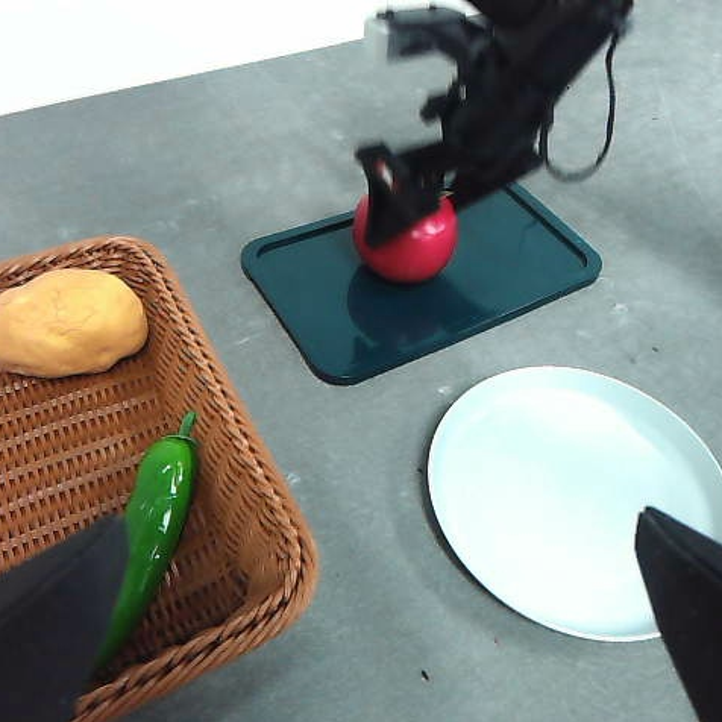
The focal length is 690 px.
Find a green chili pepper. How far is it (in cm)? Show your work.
Pixel: (156, 524)
Opposite edges: (108, 661), (188, 412)
Size in the image = √((188 − 108)² + (661 − 412)²) = 262 px
True size ≈ 13.6 cm
Distance from the camera = focal length × true size / size in the image = 690 × 13.6 / 262 = 35.8 cm
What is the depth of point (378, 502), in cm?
42.2
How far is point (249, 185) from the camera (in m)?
0.621
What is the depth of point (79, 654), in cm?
10.6
